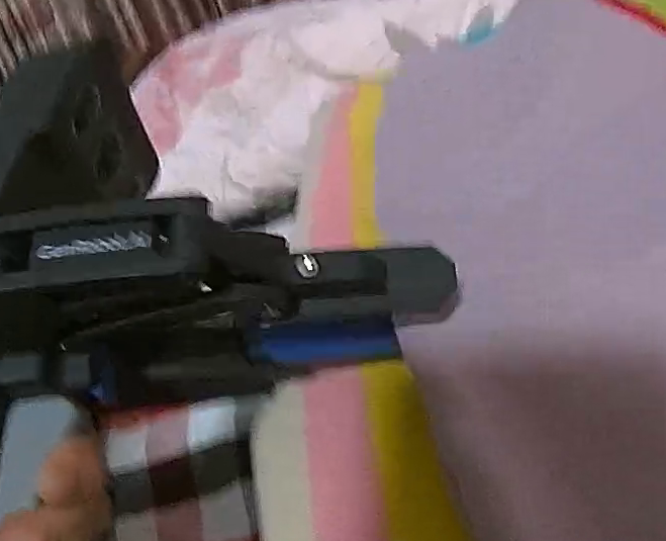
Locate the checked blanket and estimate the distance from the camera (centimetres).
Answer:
(181,533), 44.4 centimetres
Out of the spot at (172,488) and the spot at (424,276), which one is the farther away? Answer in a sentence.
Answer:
The spot at (172,488), it's more distant.
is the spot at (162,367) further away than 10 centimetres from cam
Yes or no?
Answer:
yes
